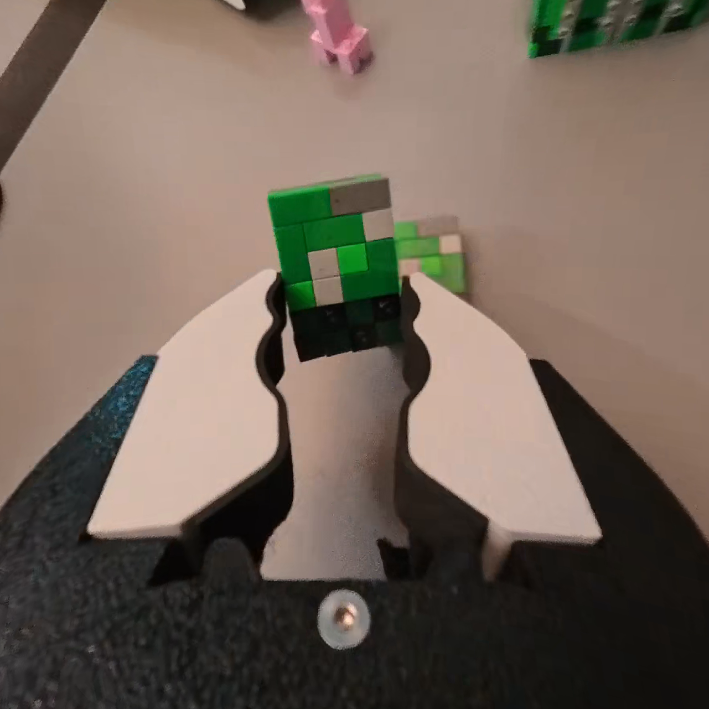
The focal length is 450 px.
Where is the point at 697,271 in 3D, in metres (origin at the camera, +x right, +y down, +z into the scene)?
(0.125, -0.032, 0.166)

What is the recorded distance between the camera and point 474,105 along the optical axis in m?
0.193

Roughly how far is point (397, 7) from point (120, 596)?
0.859 ft

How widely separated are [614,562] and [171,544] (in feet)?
0.195

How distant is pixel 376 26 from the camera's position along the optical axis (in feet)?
0.691

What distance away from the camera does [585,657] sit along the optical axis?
0.051 meters

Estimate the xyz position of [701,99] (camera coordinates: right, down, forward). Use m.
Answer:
(0.139, -0.103, 0.174)

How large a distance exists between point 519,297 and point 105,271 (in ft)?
0.652

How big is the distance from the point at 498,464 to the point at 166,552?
2.00 inches

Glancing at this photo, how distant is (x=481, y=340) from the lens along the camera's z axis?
0.100 meters

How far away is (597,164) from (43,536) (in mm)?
210

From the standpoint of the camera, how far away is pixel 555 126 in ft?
0.604

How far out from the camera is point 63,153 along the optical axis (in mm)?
240

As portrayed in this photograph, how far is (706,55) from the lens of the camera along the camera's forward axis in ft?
0.576

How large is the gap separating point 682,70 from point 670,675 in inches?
8.66

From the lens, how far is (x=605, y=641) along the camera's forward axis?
5.3 centimetres

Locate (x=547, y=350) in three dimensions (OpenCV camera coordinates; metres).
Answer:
(0.073, -0.003, 0.173)

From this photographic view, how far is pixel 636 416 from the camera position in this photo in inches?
6.45
